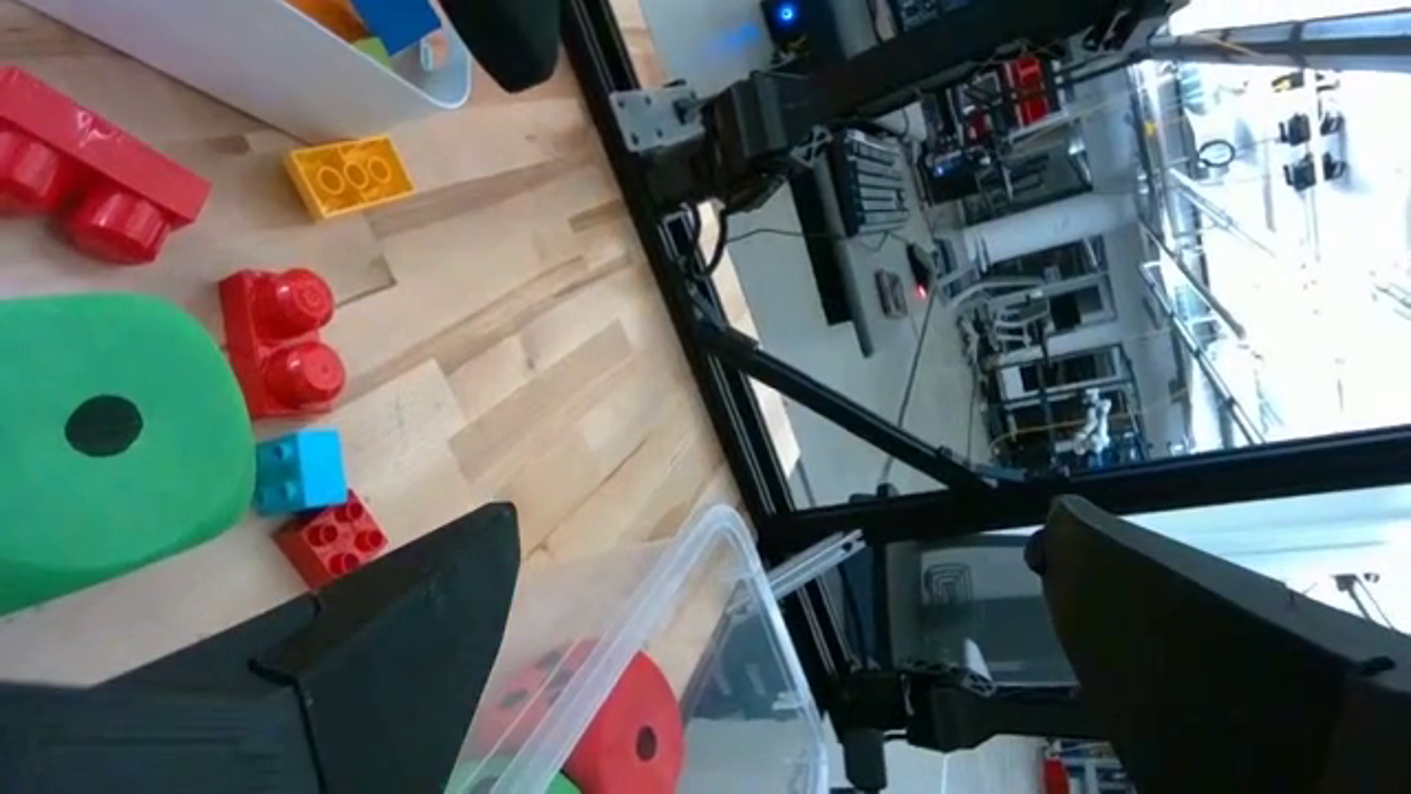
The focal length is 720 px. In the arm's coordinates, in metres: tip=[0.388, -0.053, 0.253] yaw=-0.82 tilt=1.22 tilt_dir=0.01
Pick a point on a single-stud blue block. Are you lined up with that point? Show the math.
Single-stud blue block: pixel (300, 484)
Spot straight below the gripper: (4, 627)
Offset right in the image ≈ 0.063 m
Offset up in the image ≈ 0.060 m
Image right, in the arm's axes = (cos(yaw), sin(yaw)) = (cos(-0.82), sin(-0.82)) = (0.682, -0.731)
Image up, in the arm's axes = (-sin(yaw), cos(yaw)) = (0.731, 0.682)
Move = offset right · image right + offset up · image up = 0.063 · (0.682, -0.731) + 0.060 · (0.731, 0.682) = (0.087, -0.005) m
Goal = tip + move = (0.388, -0.053) + (0.087, -0.005) = (0.475, -0.058) m
Distance to move = √(0.087² + (-0.005)²) = 0.087 m
Lined up (within 0.02 m)? 0.087 ≥ 0.02, so no
